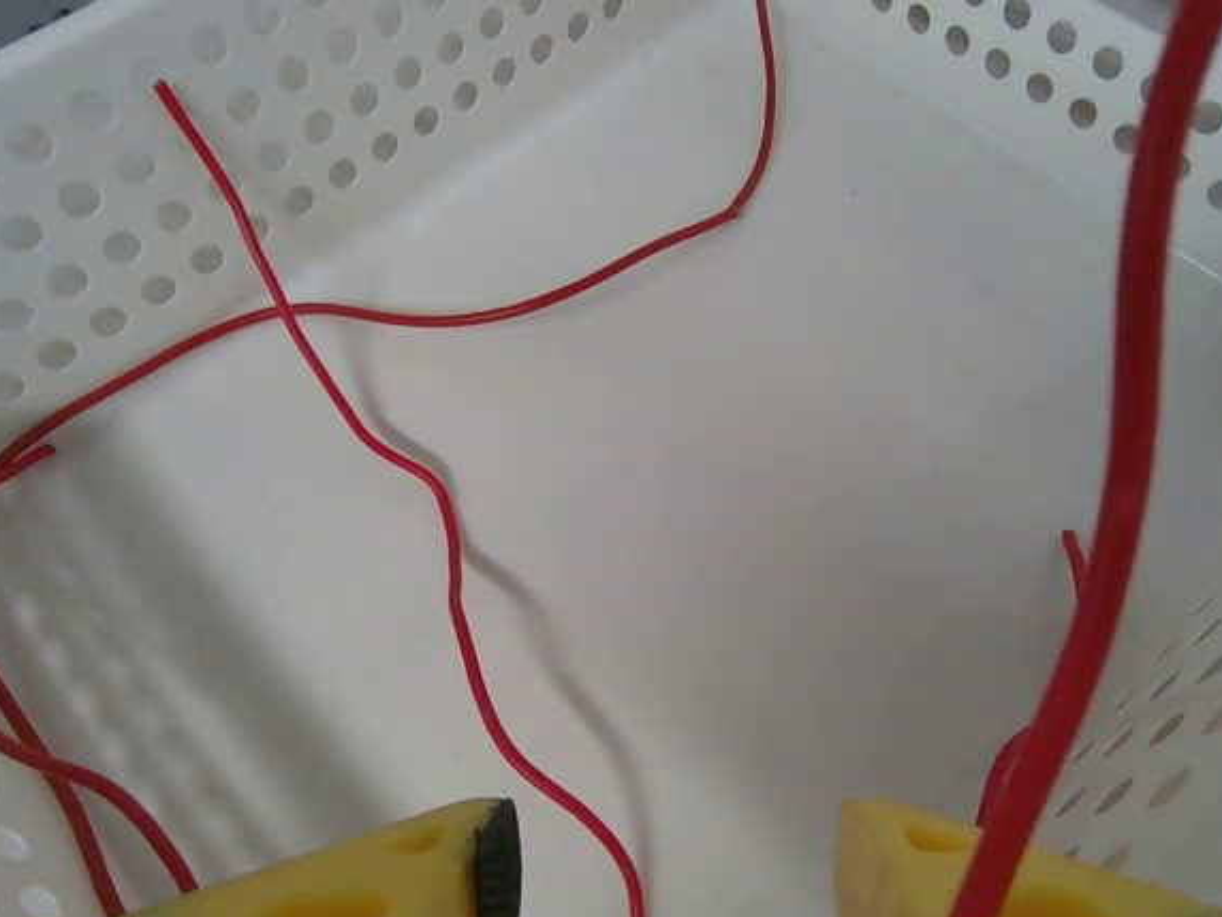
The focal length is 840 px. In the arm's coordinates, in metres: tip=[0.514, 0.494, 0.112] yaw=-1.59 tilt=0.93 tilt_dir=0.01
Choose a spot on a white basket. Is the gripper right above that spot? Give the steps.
White basket: at (772, 479)
Where the gripper would land: (690, 894)
Offset right in the picture ≈ 0.021 m
Offset up in the picture ≈ 0.095 m
Picture right, in the arm's axes = (cos(yaw), sin(yaw)) = (cos(-1.59), sin(-1.59)) = (-0.019, -1.000)
Picture up, in the arm's axes = (-sin(yaw), cos(yaw)) = (1.000, -0.019)
Move = offset right · picture right + offset up · picture up = 0.021 · (-0.019, -1.000) + 0.095 · (1.000, -0.019) = (0.095, -0.023) m
Target = tip + move = (0.514, 0.494) + (0.095, -0.023) = (0.609, 0.471) m
Length of the move = √(0.095² + (-0.023)²) = 0.098 m
Lined up (within 0.02 m)? 0.098 ≥ 0.02, so no
